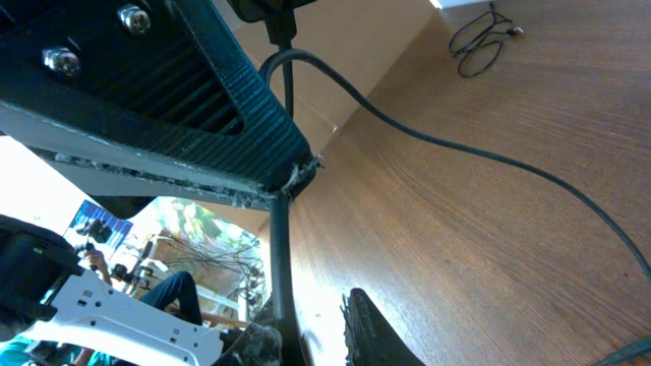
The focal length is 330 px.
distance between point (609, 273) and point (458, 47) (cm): 54.8
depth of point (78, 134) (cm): 7.2
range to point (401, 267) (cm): 48.6
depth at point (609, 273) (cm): 29.3
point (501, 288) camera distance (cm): 35.9
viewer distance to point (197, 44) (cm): 8.2
